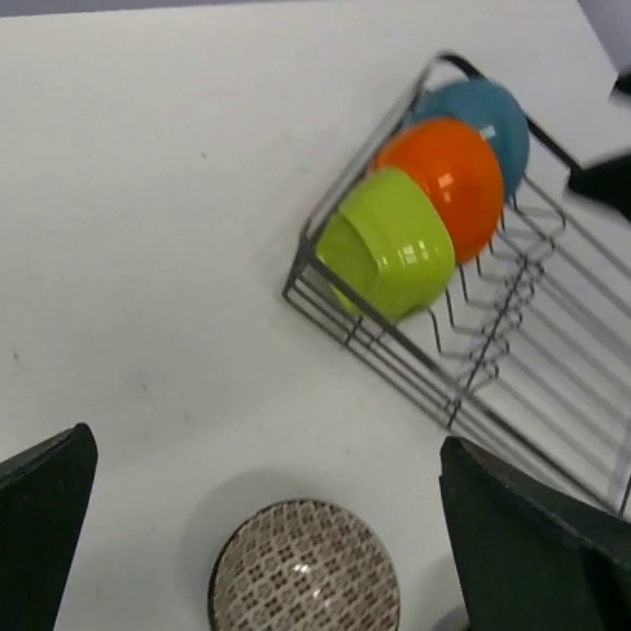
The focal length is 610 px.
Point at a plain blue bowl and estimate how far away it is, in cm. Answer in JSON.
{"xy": [483, 104], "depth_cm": 45.3}
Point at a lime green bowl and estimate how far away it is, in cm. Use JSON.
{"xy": [382, 240], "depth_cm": 40.0}
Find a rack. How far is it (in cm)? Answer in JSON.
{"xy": [576, 348], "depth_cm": 60.0}
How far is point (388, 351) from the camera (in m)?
0.467
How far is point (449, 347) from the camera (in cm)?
54.0
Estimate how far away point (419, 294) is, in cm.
41.6
